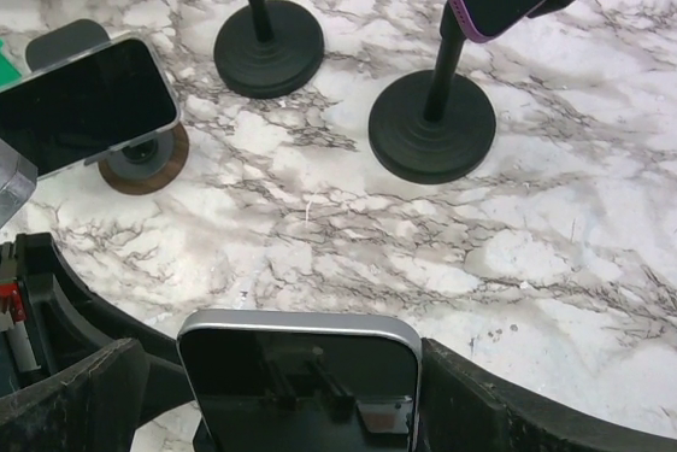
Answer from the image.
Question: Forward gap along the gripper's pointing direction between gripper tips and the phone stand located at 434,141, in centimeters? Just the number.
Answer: 28.2

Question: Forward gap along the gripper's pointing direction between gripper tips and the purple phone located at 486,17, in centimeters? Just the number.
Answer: 15.4

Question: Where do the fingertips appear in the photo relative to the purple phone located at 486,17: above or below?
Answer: below

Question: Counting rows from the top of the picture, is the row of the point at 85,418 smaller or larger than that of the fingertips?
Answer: larger

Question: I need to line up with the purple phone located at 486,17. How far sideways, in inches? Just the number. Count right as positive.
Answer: 3.8

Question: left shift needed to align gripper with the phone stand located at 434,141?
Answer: no

